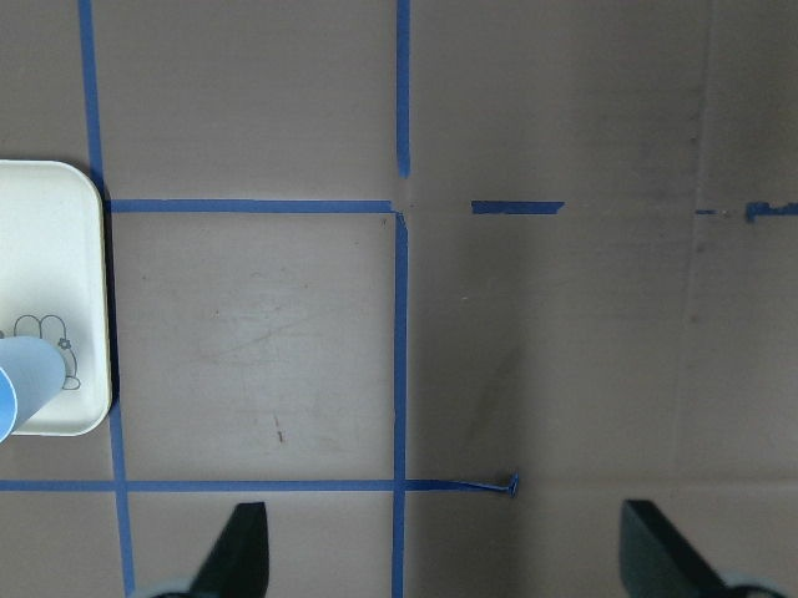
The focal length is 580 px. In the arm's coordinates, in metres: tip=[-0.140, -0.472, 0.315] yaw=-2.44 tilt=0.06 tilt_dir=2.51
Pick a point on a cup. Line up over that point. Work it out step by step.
Cup: at (31, 364)
Going straight down, the gripper lands at: (411, 307)
Gap right in the image ≈ -0.287 m
Gap up in the image ≈ -0.031 m
Image right, in the arm's axes = (cos(yaw), sin(yaw)) = (cos(-2.44), sin(-2.44)) = (-0.764, -0.645)
Image up, in the arm's axes = (-sin(yaw), cos(yaw)) = (0.645, -0.764)
Move = gap right × image right + gap up × image up = -0.287 × (-0.764, -0.645) + (-0.031) × (0.645, -0.764) = (0.199, 0.209) m
Goal = tip + move = (-0.140, -0.472) + (0.199, 0.209) = (0.059, -0.263) m
Distance to move = √(0.199² + 0.209²) = 0.289 m
Lined up to begin with (within 0.02 m)? 0.289 ≥ 0.02, so no
